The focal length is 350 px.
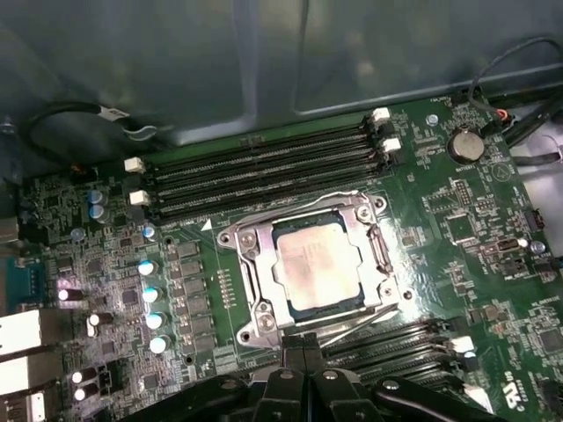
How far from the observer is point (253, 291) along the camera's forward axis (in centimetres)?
19.4

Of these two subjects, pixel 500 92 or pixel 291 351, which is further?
pixel 500 92

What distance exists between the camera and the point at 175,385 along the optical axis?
0.598 feet

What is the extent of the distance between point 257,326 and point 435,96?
0.188 m

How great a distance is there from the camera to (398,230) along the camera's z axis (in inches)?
8.20

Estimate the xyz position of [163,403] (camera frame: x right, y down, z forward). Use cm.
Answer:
(-3.0, 4.9, 9.0)

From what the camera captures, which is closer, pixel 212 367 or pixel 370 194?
pixel 212 367

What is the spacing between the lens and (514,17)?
0.175 m

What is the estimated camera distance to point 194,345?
187 mm

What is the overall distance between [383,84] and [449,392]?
0.173 m

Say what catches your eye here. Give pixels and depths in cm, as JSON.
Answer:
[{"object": "thin metal locking lever", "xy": [337, 337], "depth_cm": 19.0}, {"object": "thin silver metal cpu cover", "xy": [380, 255], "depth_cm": 19.8}, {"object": "small flat silver-grey square cpu", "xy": [317, 265], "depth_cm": 19.3}, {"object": "green circuit board", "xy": [457, 228], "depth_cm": 21.1}]

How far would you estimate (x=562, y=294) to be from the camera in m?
0.204

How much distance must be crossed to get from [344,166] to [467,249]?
8.9cm

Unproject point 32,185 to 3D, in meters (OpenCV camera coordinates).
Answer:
(-0.147, -0.018, 0.206)

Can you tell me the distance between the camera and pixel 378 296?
193 millimetres

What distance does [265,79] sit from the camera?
176 mm

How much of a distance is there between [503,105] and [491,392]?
192 millimetres

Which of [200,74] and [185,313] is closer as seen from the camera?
[200,74]
